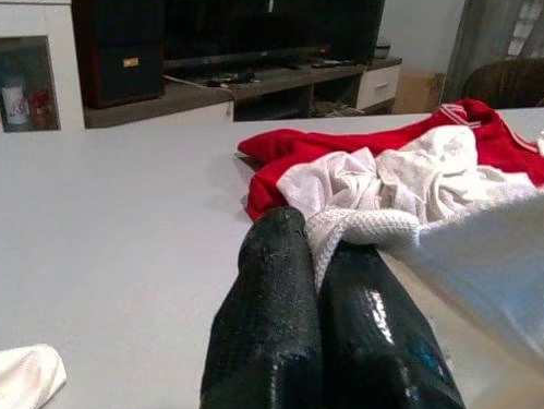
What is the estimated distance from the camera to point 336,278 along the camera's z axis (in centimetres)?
7.0

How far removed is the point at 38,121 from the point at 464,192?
3.396 ft

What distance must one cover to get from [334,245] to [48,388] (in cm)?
24.3

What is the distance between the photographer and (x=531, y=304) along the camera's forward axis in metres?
0.086

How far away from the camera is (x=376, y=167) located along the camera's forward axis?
1.643 ft

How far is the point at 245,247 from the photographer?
0.252ft

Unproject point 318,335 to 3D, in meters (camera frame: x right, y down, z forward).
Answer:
(0.007, 0.018, 0.062)

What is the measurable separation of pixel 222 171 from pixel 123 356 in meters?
0.338

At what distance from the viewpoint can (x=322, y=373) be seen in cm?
6.4

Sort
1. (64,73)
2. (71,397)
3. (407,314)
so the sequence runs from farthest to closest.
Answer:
(64,73), (71,397), (407,314)

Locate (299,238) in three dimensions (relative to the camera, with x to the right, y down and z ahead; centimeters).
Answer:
(0.5, 0.6, 7.5)

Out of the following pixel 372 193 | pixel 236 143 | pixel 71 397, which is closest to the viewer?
pixel 71 397

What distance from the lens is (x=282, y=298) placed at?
0.063m

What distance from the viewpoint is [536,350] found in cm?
9.0

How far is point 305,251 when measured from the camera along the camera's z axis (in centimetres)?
7.4

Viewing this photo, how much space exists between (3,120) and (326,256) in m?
1.211

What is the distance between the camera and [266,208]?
1.583 feet

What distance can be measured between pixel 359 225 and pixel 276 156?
1.575ft

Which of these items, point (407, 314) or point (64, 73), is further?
point (64, 73)

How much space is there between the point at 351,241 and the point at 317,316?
0.017m

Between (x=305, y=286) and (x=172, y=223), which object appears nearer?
(x=305, y=286)

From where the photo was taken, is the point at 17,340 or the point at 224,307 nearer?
the point at 224,307

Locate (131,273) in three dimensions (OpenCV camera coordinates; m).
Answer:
(-0.120, 0.059, 0.376)
